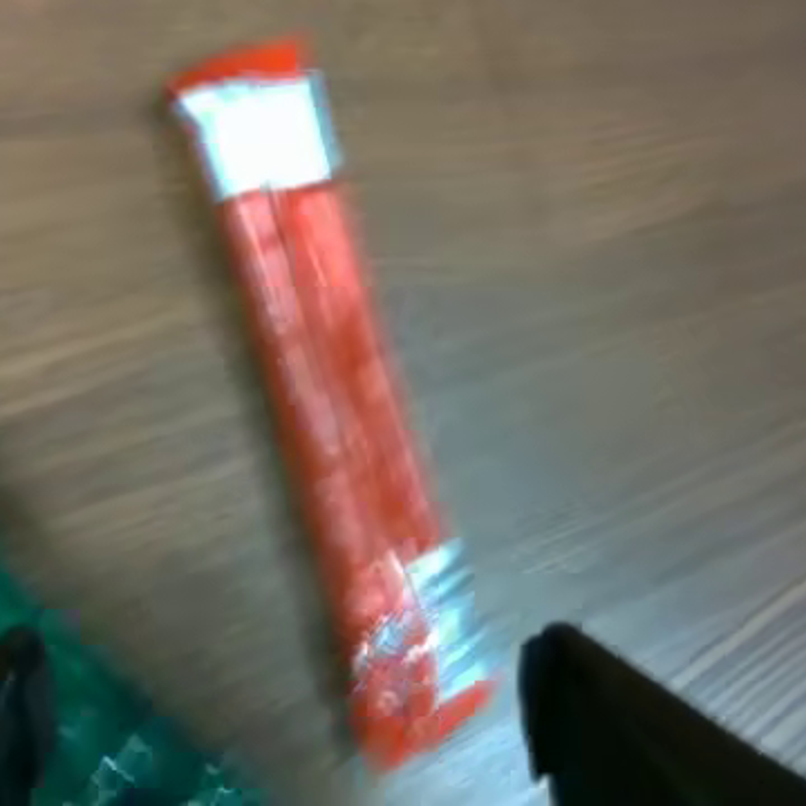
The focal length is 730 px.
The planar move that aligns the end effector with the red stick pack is 8mm right and 6mm up.
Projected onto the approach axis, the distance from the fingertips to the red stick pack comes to 65mm.
